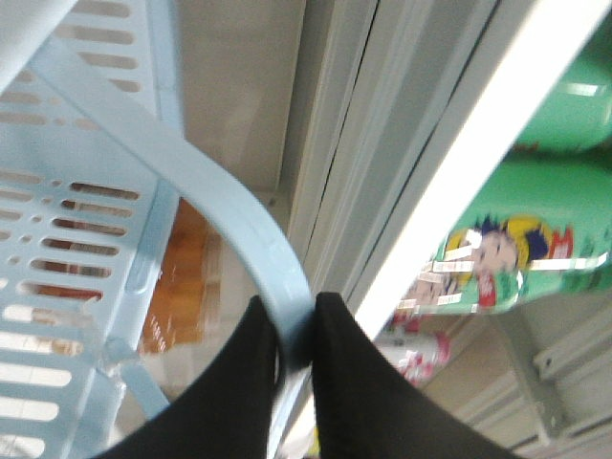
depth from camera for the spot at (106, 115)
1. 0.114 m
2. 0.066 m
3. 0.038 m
1
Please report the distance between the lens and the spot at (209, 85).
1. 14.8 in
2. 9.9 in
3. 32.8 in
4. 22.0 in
4
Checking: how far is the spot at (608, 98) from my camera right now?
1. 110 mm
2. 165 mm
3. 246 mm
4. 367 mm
3
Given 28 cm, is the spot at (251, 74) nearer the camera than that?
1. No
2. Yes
1
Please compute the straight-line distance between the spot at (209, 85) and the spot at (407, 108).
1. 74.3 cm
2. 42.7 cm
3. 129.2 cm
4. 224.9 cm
2
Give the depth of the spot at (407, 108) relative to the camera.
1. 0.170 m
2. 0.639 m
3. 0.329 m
1
